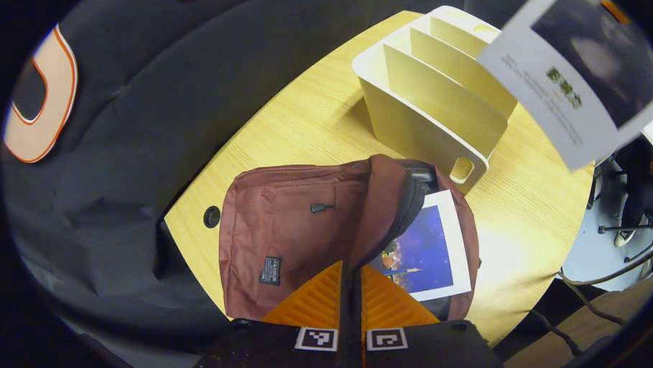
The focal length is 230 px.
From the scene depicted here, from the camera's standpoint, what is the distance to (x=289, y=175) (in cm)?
34.1

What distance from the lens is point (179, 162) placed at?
40.6 cm

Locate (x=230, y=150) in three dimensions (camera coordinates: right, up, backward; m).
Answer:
(-0.227, 0.087, -0.500)

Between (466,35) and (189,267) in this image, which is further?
(189,267)

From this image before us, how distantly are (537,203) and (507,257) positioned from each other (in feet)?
0.433

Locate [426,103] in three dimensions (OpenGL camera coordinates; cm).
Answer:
(17.5, 16.0, -35.2)

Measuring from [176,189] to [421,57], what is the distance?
61.0 cm

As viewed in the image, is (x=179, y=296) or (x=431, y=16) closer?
(x=431, y=16)

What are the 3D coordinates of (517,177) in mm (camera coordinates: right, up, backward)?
(355, 10, -318)

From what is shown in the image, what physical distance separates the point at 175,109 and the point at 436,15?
0.530 metres

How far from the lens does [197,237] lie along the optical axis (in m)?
0.436

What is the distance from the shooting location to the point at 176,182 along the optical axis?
1.436 feet

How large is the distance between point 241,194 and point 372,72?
305 millimetres

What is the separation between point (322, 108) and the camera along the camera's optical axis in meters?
0.481

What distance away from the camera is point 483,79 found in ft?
0.922

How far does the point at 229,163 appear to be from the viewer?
484mm

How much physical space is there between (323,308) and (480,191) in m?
0.367

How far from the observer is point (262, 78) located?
42.0 cm

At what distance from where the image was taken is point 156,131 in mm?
307

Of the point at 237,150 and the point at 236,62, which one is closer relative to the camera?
the point at 236,62

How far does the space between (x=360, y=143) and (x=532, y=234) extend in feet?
1.273
